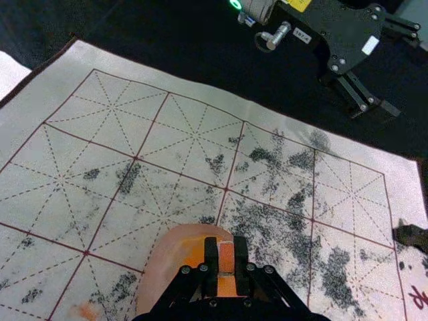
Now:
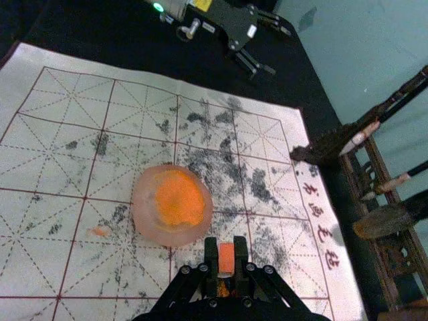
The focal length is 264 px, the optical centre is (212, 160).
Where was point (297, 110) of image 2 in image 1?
[414, 162]
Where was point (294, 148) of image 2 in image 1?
[402, 222]
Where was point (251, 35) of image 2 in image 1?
[367, 52]
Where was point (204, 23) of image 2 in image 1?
[296, 28]
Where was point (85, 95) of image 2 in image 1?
[127, 109]
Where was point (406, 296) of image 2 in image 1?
out of view
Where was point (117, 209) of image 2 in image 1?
[122, 279]
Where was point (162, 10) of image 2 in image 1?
[239, 7]
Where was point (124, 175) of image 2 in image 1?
[144, 228]
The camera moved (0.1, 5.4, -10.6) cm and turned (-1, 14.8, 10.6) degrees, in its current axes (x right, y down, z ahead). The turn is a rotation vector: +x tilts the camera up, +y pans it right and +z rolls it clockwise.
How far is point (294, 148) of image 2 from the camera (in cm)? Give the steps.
Same point in image 1: (402, 222)
Lens distortion: small
Corrected for the turn = (402, 222) rotated by (1, -14.8, -10.6) degrees = (319, 184)
Shift in y = 184 − 148 = 36 px
Pixels from centre = 184 − 160 = 24 px
Depth = (focal length × move down − pixels from centre × move ahead) ÷ shift = (264 × 5.4 − 24 × (-10.6)) ÷ 36 = (1425.6 − (-254.4)) ÷ 36 = 1680 ÷ 36 = 46.7 cm
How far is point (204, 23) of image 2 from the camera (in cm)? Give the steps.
Same point in image 1: (296, 28)
Lens distortion: small
Corrected for the turn = (296, 28) rotated by (1, -14.8, -10.6) degrees = (201, 20)
Shift in x = 201 − 204 = -3 px, too small to triangulate
Depth by eye ≈ 35.4 cm
